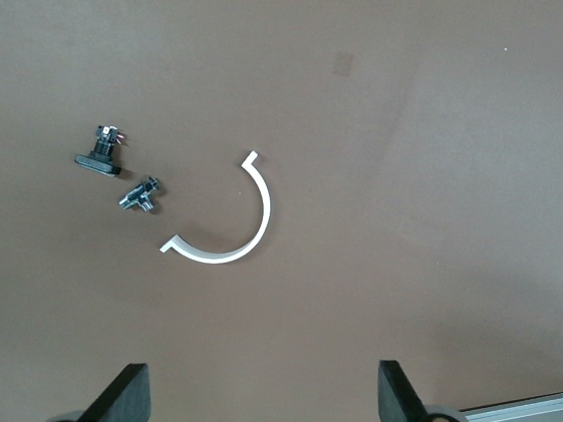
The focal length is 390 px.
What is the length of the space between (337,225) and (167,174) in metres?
0.254

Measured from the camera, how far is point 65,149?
0.555 m

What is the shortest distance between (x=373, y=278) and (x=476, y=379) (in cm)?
24.4

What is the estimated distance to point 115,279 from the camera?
0.590 metres

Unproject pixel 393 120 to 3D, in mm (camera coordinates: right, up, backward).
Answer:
(154, 123, -532)

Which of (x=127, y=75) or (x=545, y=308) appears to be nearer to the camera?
(x=127, y=75)

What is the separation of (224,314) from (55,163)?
0.327m

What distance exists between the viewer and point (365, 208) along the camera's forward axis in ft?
1.829

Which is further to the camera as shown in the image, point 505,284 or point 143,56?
point 505,284

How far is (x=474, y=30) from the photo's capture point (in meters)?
0.507

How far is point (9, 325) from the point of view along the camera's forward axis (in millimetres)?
611

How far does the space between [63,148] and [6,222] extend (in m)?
0.145

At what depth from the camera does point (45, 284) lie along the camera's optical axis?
0.596m

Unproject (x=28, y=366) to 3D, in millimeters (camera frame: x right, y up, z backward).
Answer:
(-408, -251, -624)

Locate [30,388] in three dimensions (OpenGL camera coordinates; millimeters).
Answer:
(-411, -291, -631)

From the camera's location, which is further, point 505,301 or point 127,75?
point 505,301

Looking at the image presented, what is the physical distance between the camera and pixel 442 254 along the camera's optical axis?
1.857 feet

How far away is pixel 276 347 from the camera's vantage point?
1.981ft

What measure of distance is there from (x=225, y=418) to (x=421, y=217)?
453mm

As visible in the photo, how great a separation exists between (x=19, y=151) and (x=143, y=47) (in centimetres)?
23.2

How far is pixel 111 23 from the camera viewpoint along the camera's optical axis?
522 mm
